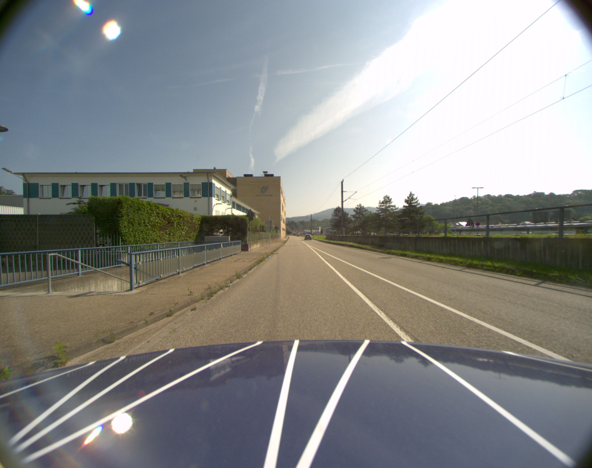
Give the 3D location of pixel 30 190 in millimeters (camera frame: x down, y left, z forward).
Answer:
(-5080, 29345, 22866)

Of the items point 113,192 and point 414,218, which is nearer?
point 113,192

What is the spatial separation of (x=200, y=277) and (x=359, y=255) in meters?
11.0

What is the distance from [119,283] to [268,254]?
31.9ft

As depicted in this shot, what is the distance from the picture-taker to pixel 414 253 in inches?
505

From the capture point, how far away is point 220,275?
8.22m

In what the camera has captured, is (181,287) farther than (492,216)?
No

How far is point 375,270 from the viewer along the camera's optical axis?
29.8ft

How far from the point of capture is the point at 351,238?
2762 cm

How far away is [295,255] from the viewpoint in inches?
643

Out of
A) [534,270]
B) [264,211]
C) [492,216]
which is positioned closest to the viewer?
[534,270]

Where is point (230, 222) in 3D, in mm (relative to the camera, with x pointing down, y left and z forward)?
(-1260, 5945, 18425)

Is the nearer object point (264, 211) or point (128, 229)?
point (128, 229)

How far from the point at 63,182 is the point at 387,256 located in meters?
33.8

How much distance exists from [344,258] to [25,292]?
13446mm

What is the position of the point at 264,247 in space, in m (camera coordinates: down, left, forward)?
(1.35, 3.98, 25.32)

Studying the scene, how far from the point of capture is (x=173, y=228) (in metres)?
13.9

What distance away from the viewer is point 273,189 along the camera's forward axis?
61013mm

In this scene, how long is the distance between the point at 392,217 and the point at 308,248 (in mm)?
43239

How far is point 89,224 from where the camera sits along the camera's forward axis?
9.69m

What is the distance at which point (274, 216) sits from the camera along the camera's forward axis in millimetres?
61131

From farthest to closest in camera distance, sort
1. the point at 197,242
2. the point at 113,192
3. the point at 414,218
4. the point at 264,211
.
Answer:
the point at 264,211 → the point at 414,218 → the point at 113,192 → the point at 197,242

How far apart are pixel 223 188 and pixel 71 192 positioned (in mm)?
15882
